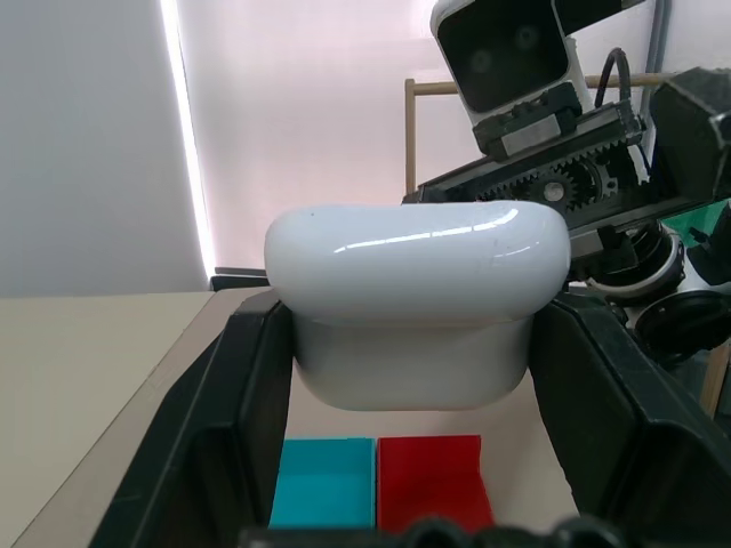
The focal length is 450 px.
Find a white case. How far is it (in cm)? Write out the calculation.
Position in the image: (416, 298)
Opposite edges: (292, 310), (546, 304)
Span in the image = √((546 − 292)² + (310 − 304)²) = 254 px
Actual span ≈ 4.5 cm
Distance = focal length × actual span ÷ span in the image = 450 × 4.5 ÷ 254 = 8.0 cm
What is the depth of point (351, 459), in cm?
33.0
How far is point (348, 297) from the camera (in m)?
0.076
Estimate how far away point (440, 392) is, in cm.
9.4
